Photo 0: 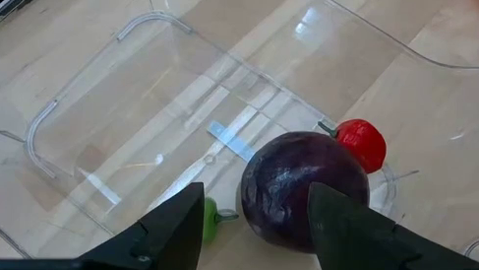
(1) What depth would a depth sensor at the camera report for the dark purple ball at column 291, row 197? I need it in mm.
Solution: 156 mm
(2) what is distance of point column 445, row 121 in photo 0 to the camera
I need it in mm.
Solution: 230 mm
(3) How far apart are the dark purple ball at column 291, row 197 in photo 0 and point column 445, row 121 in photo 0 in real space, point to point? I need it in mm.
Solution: 147 mm
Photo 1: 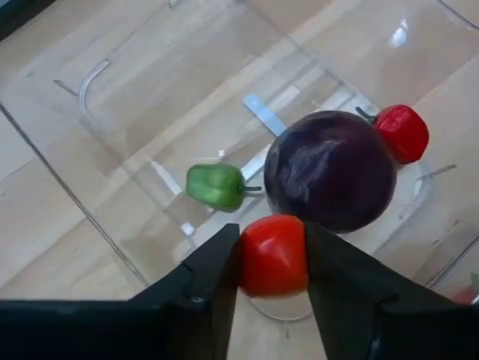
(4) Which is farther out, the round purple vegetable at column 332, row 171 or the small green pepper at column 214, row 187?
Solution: The small green pepper
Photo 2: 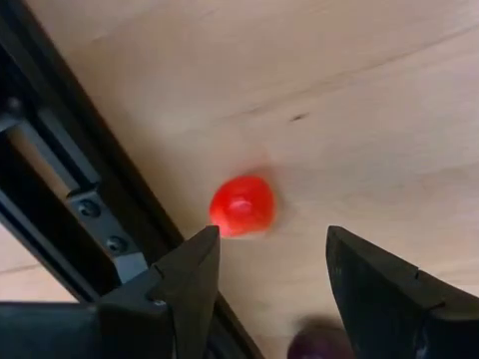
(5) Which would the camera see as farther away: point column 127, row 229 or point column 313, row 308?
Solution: Point column 313, row 308
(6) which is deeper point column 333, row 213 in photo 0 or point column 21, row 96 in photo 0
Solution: Point column 21, row 96 in photo 0
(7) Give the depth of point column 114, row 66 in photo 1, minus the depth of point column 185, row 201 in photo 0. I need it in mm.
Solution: 157 mm
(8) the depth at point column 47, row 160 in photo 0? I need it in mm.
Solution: 206 mm
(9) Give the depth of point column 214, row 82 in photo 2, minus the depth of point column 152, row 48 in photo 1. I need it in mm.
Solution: -125 mm
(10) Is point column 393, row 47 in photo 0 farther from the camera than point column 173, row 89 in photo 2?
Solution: Yes
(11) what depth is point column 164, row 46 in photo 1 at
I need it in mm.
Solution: 243 mm
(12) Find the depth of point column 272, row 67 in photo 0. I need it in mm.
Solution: 236 mm
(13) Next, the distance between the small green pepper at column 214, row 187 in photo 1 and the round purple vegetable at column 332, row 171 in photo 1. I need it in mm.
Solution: 69 mm
